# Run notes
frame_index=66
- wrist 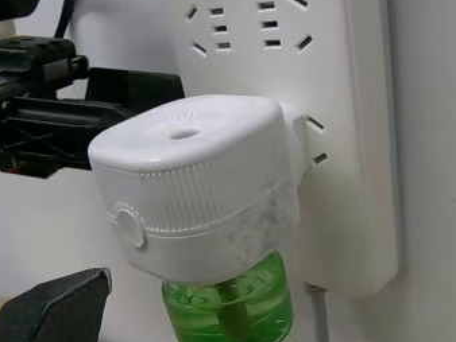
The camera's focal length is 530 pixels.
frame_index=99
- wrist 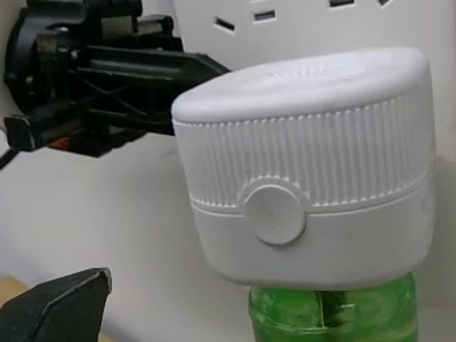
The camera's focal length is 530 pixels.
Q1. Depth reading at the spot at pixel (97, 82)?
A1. 19.0cm from the camera.

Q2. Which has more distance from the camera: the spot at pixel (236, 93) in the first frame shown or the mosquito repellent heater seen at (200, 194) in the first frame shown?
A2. Looks like the spot at pixel (236, 93) in the first frame shown.

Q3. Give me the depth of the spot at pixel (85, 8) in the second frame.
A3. It's about 19.4cm away.

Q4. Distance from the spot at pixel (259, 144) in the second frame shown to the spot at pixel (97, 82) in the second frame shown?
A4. Estimated: 10.6cm.

